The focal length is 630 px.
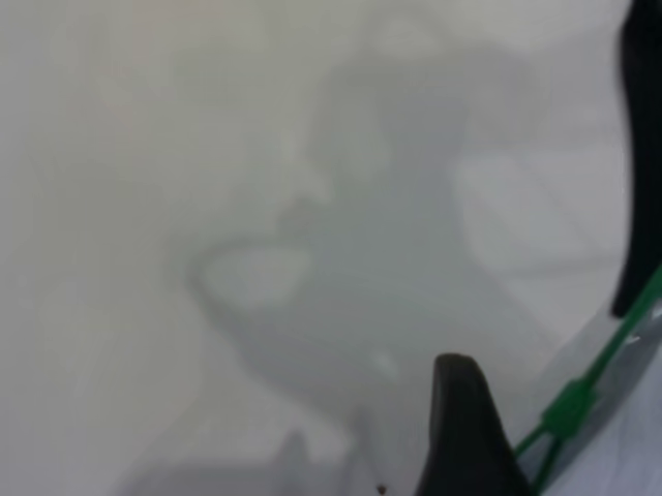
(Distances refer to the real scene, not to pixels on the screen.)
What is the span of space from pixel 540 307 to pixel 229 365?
0.152 meters

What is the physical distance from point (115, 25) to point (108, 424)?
198 millimetres

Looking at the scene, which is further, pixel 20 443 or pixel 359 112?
pixel 359 112

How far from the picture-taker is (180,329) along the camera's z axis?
27.4 centimetres

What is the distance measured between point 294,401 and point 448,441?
0.184m

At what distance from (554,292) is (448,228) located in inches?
2.42

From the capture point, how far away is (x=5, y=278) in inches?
10.60

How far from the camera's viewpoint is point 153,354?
26.8cm

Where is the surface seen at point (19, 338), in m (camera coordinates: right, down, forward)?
(-0.130, 0.034, 0.261)

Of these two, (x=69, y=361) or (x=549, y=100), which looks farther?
(x=549, y=100)

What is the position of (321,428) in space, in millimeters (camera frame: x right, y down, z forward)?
(-7, 73, 267)

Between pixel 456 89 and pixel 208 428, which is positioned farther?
pixel 456 89

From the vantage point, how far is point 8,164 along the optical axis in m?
0.286

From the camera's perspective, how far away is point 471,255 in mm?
315

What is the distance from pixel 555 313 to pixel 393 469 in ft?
0.372

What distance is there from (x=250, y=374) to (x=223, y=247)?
60mm

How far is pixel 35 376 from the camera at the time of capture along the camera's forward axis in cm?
25.7

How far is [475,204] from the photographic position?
33.1cm

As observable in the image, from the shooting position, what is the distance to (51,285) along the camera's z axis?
27.1cm

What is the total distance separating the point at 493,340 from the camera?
0.297 metres

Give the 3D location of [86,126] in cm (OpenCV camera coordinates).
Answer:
(-11.8, -6.1, 30.0)
